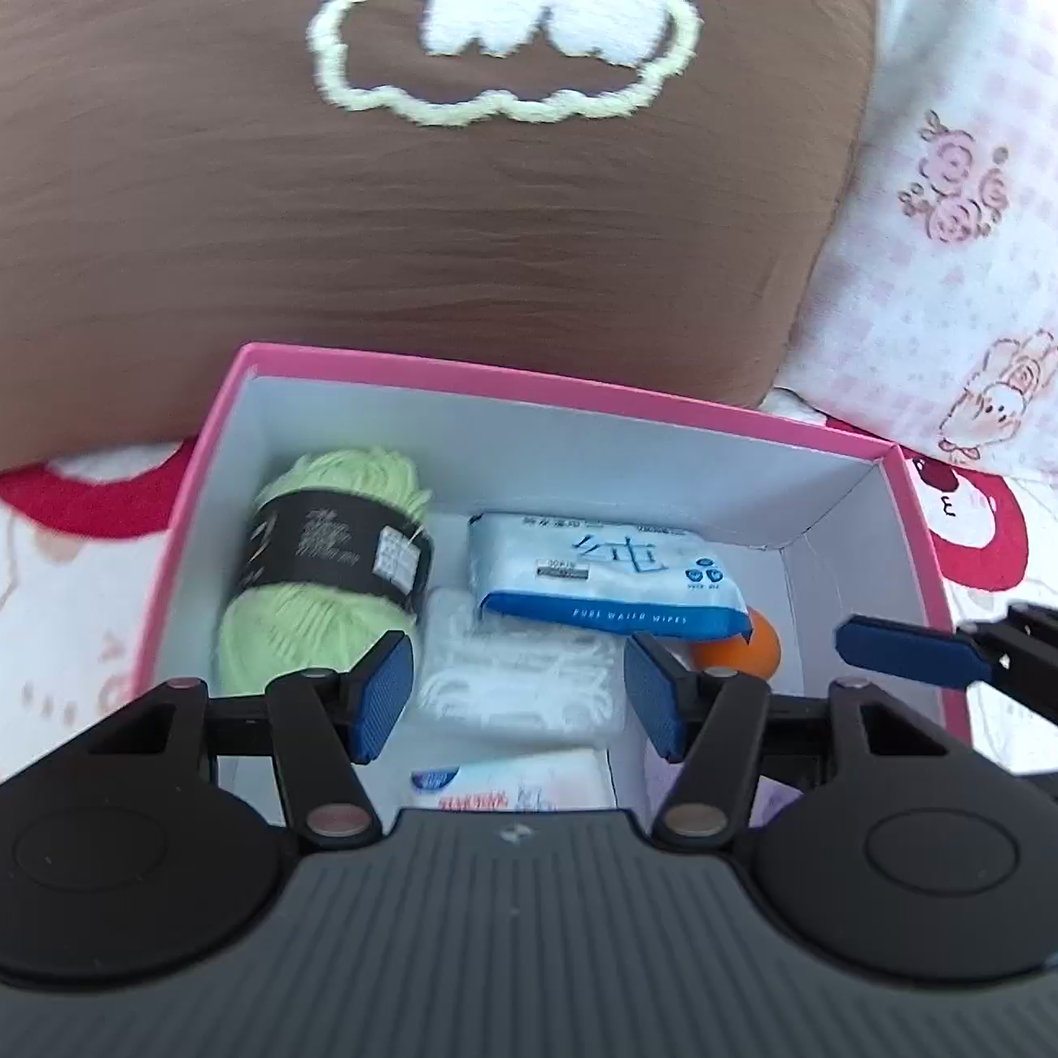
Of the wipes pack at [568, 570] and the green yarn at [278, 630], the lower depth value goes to the green yarn.
